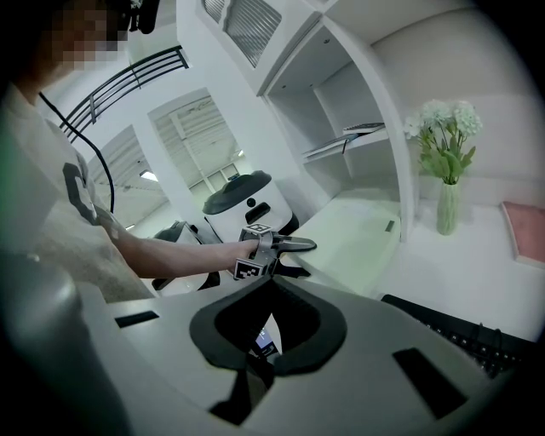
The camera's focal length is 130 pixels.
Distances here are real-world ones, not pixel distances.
The vector from the spot at [325, 117] to the spot at [286, 128] has a length of 8 inches.
The spot at [365, 226] sits 10 inches from the camera.
The picture puts the spot at [220, 198] at a depth of 27 inches.
From the spot at [220, 198] to the spot at [293, 263] it is 22 inches.
